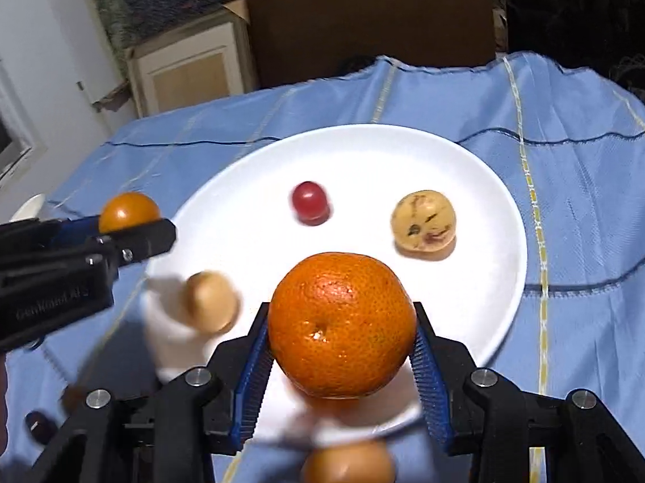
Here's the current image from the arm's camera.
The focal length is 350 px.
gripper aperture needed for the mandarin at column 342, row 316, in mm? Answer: approximately 43 millimeters
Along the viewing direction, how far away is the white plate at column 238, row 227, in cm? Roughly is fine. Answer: approximately 28 centimeters
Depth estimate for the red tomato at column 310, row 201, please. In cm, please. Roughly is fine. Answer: approximately 26 centimeters
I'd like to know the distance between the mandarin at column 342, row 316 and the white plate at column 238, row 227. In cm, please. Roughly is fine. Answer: approximately 21 centimeters
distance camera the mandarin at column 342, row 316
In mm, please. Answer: approximately 91 millimeters
